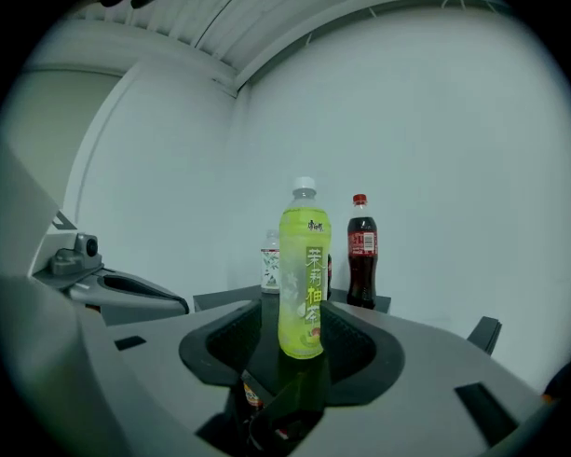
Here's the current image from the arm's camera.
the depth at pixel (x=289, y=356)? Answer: About 13.3 cm.
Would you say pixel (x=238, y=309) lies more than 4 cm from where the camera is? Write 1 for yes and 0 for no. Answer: 1
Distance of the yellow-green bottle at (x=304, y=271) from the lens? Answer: About 14.4 cm.
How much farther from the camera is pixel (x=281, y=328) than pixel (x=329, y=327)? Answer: About 5.9 cm.
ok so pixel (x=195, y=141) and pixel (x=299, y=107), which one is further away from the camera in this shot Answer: Pixel (x=195, y=141).
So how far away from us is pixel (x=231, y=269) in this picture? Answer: About 86.1 cm.
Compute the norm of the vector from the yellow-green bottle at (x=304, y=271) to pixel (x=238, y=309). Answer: About 7.7 cm.
